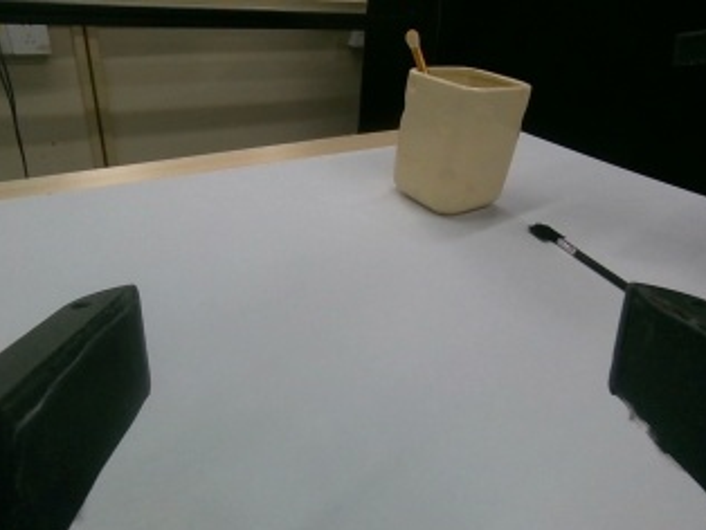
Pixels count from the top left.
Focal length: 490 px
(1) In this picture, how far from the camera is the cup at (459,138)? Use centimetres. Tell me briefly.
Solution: The cup at (459,138) is at a depth of 39 centimetres.
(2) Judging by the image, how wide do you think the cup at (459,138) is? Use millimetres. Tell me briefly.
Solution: For the cup at (459,138), the width is 100 millimetres.
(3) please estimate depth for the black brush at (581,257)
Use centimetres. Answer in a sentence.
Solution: The distance from the camera to the black brush at (581,257) is 39 centimetres.
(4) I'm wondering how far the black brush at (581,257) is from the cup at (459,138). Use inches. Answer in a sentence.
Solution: Measured in 3D, the distance from the cup at (459,138) to the black brush at (581,257) is 5 inches.
